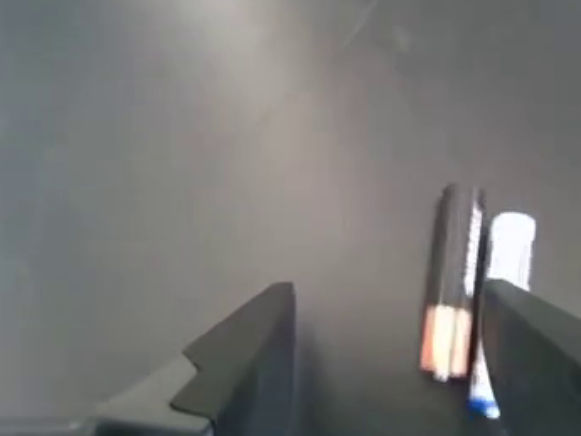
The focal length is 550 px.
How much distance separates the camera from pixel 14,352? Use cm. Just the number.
14.2
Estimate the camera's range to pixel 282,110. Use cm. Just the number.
15.4
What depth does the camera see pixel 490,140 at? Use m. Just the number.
0.144
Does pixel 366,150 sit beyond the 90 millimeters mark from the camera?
Yep
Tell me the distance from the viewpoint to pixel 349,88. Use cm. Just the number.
15.3
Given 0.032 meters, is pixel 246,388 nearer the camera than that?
Nope
